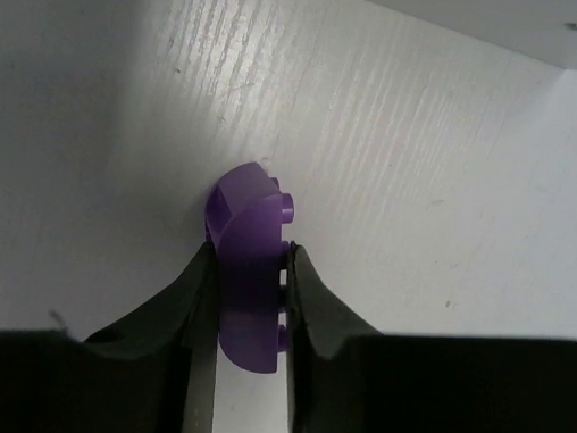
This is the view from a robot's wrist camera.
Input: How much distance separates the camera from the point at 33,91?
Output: 0.124 metres.
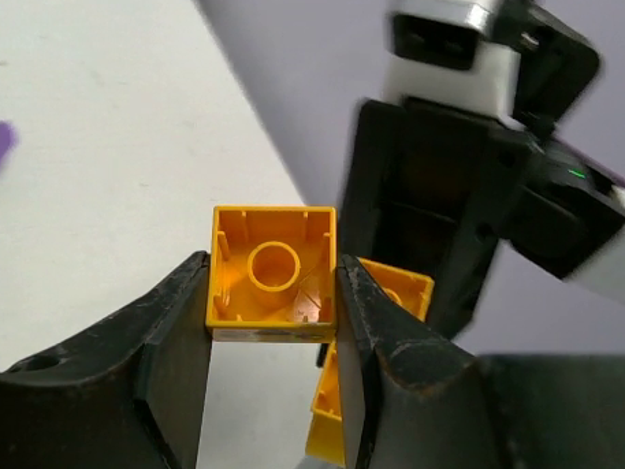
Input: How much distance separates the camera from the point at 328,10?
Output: 0.802 metres.
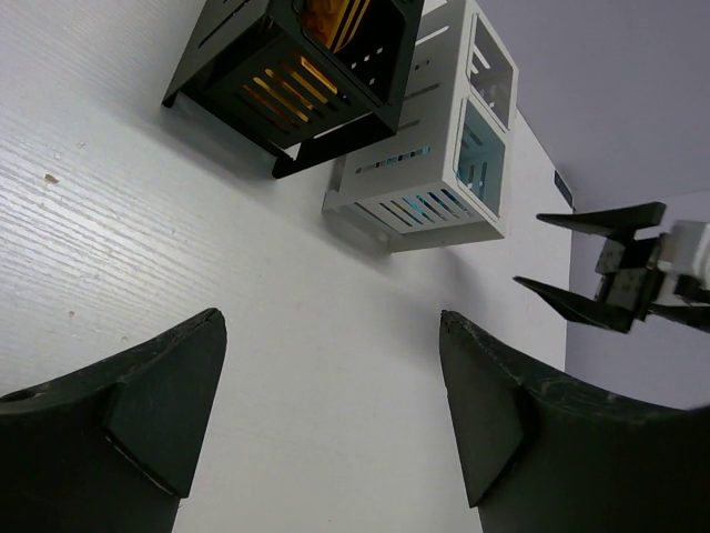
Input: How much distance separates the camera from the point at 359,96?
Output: 0.259 metres.
